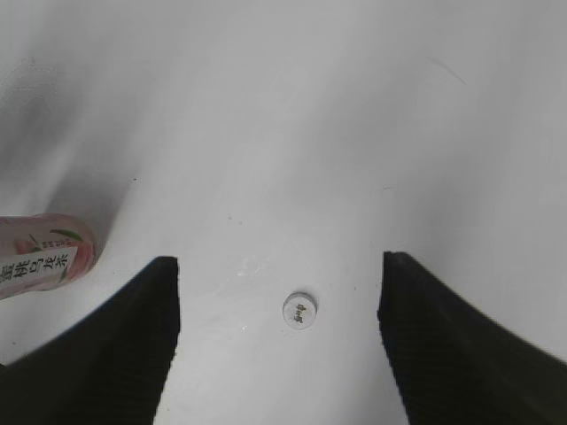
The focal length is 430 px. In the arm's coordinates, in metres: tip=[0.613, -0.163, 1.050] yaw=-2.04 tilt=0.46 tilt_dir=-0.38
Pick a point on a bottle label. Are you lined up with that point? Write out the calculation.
Bottle label: pixel (24, 269)
Going straight down, the gripper lands at: (289, 233)
Error right in the image ≈ -0.179 m
Error up in the image ≈ -0.017 m
Image right, in the arm's axes = (cos(yaw), sin(yaw)) = (cos(-2.04), sin(-2.04)) = (-0.452, -0.892)
Image up, in the arm's axes = (-sin(yaw), cos(yaw)) = (0.892, -0.452)
Move = error right × image right + error up × image up = -0.179 × (-0.452, -0.892) + (-0.017) × (0.892, -0.452) = (0.066, 0.167) m
New position = tip + move = (0.613, -0.163) + (0.066, 0.167) = (0.679, 0.004) m
Distance to move = √(0.066² + 0.167²) = 0.180 m
Lined up (within 0.02 m)? 0.180 ≥ 0.02, so no
